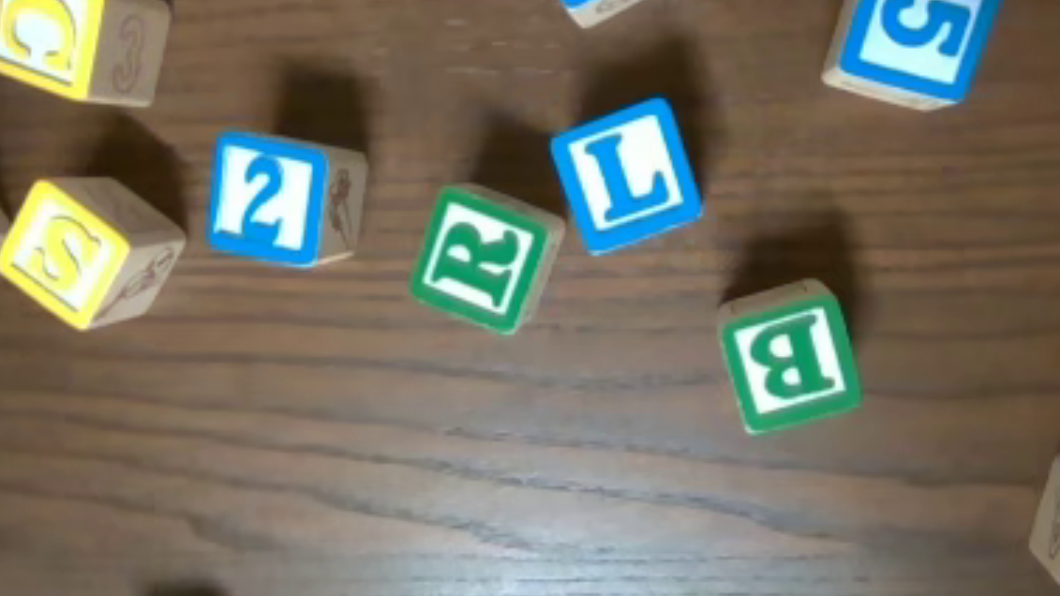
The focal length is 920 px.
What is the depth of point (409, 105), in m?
0.251
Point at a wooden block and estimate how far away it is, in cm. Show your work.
Location: (94, 248)
Opposite edges: (51, 308), (129, 191)
Size in pixels = √((129 - 51)² + (308 - 191)²) = 141 px
Actual size ≈ 3.9 cm
Depth = focal length · actual size / size in pixels = 920 · 3.9 / 141 = 25.4 cm
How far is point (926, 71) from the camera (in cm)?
20.8
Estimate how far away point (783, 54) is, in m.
0.238
